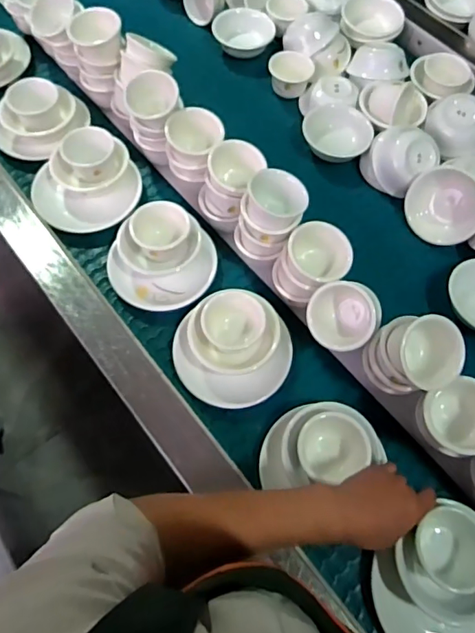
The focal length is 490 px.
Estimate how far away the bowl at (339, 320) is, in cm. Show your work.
Edge pixels: (305, 316), (381, 316)
Real size ≈ 9.1 cm
Size in the image = 381 − 305 = 76 px
Depth = focal length × real size ÷ size in the image = 490 × 9.1 ÷ 76 = 58.7 cm
